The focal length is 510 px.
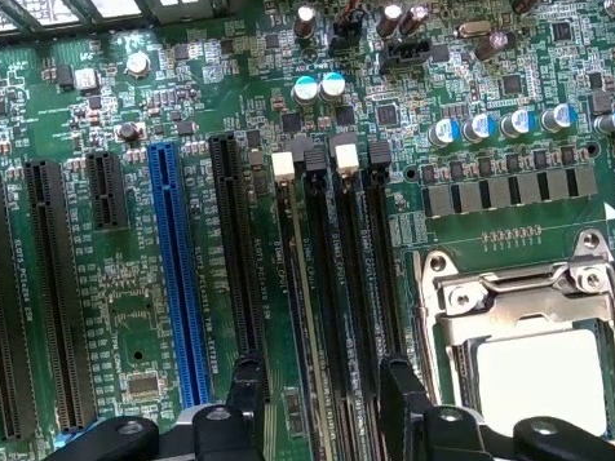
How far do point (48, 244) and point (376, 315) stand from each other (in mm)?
113

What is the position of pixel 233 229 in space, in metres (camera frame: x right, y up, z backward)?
(-0.025, 0.000, -0.170)

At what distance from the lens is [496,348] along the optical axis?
175mm

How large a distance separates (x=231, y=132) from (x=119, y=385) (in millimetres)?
95

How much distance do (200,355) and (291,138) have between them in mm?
80

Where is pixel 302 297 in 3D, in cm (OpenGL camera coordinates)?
(-0.2, -2.3, -17.5)

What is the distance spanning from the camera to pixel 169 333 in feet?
0.567

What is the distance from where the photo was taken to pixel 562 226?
0.184 metres

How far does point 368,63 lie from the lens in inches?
7.04

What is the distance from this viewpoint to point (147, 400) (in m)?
0.172

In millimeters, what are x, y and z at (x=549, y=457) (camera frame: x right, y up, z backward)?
(47, -45, -101)

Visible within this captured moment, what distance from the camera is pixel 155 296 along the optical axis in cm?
17.2

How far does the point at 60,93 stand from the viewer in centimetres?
17.0

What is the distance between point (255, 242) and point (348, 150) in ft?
0.147

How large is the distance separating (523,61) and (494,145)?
3.2cm

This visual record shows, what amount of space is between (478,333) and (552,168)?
0.064m

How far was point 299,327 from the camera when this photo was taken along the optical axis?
6.89 inches

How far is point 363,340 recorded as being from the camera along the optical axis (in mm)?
176
